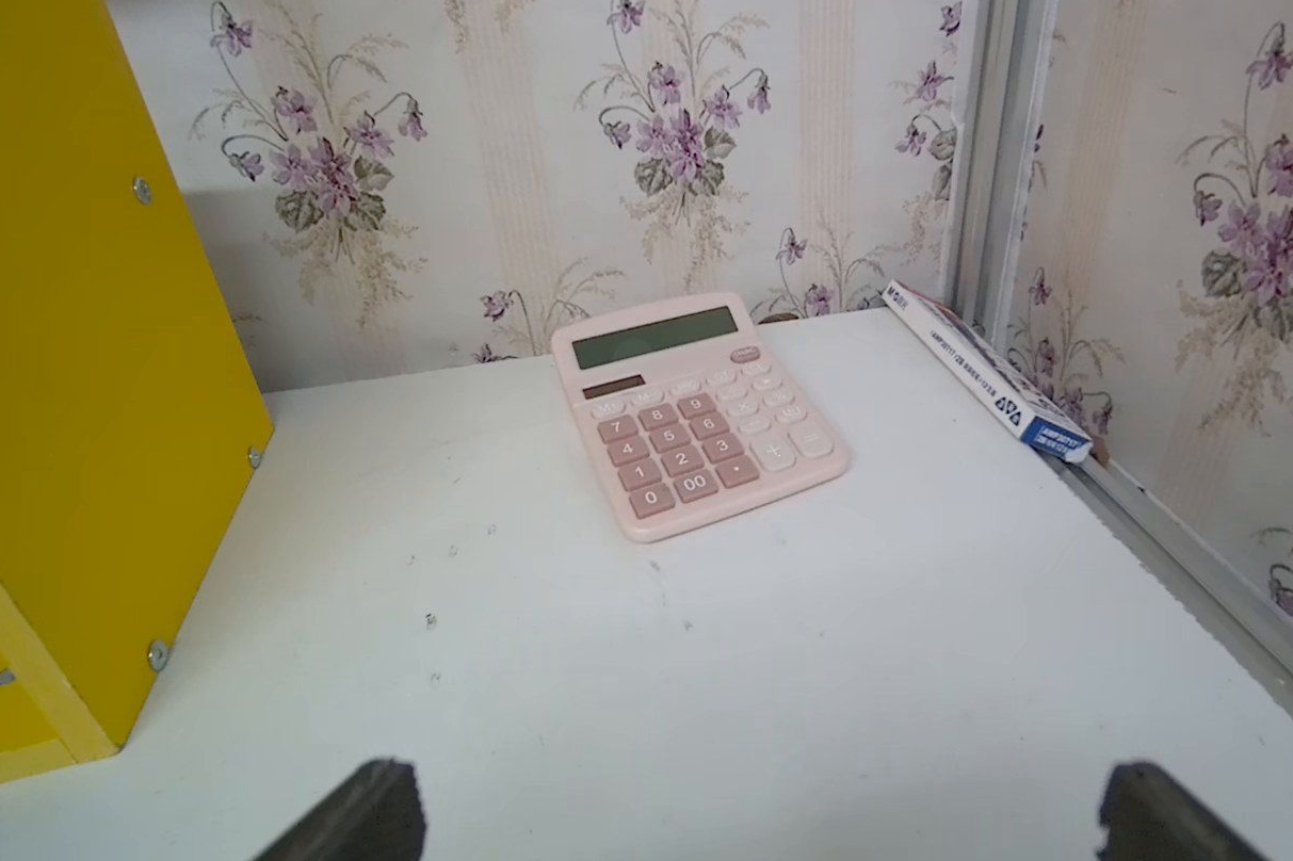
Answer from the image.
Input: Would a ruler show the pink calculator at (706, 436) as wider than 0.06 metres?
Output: Yes
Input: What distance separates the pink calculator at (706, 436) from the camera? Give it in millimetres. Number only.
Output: 361
